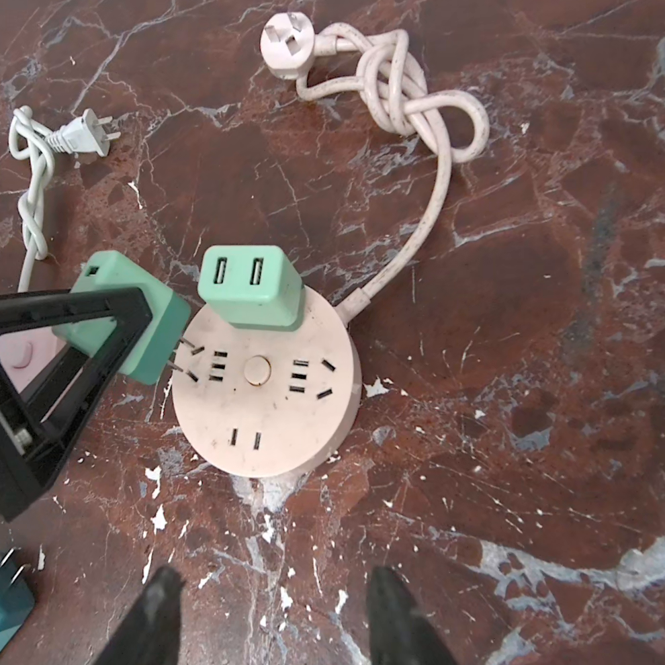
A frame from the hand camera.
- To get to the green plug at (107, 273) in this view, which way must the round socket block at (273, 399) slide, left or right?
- Left.
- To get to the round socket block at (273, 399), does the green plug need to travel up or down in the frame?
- Down.
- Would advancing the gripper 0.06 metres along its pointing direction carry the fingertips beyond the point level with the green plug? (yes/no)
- No.
